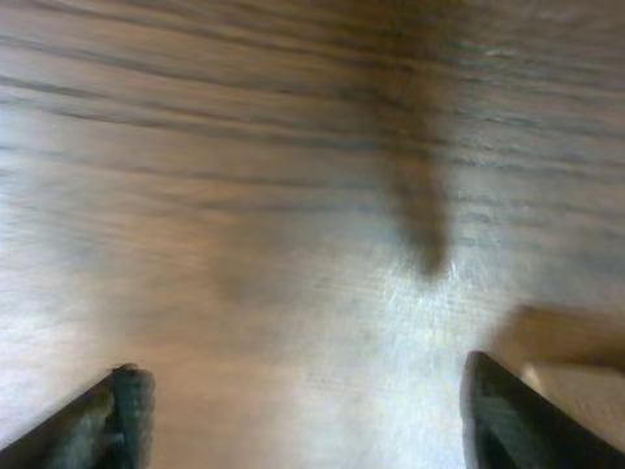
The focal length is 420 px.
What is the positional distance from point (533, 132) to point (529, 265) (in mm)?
35

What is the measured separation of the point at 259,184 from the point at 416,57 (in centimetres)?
3.7

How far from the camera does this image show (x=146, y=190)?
0.086 m

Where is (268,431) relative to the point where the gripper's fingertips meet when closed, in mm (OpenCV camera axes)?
(-11, 39, 59)

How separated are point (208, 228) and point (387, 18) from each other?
0.178 feet

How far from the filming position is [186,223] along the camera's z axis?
0.092 metres

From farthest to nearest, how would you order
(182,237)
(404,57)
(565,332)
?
(565,332) → (182,237) → (404,57)

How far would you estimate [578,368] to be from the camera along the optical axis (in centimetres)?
12.9

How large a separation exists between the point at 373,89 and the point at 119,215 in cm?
5.9

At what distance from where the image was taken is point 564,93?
0.075 metres

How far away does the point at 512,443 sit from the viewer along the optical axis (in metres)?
0.078

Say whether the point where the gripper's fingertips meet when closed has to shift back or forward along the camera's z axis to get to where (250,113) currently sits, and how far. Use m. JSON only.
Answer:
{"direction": "back", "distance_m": 0.019}

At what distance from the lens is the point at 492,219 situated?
0.092m

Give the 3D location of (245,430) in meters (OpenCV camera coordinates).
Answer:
(-0.025, 0.072, 0.154)

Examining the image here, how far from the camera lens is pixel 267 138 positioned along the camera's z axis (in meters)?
0.079

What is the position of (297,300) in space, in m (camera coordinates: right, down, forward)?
(-0.004, 0.017, 0.108)

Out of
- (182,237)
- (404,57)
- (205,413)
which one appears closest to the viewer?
(404,57)

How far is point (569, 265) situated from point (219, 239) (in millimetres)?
82

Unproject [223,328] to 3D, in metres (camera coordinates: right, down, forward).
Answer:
(-0.025, 0.026, 0.115)

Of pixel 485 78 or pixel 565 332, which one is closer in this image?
pixel 485 78

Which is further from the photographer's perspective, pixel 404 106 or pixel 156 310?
pixel 156 310

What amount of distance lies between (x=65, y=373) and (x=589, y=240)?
14.9 cm

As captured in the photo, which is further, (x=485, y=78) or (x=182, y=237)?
(x=182, y=237)

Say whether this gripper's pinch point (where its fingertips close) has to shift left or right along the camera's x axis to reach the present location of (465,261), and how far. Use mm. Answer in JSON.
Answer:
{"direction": "right", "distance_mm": 41}

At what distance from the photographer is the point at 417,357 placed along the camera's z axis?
0.125 metres

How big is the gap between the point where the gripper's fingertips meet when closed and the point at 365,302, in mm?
29

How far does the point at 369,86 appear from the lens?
73 millimetres
